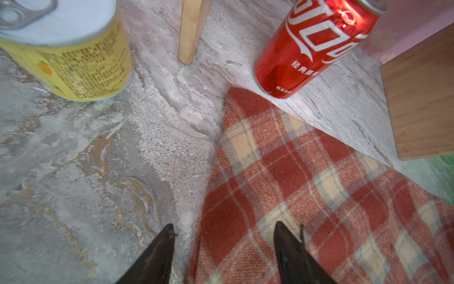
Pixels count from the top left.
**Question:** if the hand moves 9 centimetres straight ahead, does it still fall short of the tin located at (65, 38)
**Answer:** no

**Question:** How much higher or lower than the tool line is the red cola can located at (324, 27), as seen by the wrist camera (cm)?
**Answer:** up: 10.6 centimetres

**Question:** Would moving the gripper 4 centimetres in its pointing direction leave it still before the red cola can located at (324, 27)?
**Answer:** yes

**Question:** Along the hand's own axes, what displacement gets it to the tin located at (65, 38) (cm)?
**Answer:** left: 9.2 centimetres, then up: 9.5 centimetres, then forward: 4.3 centimetres

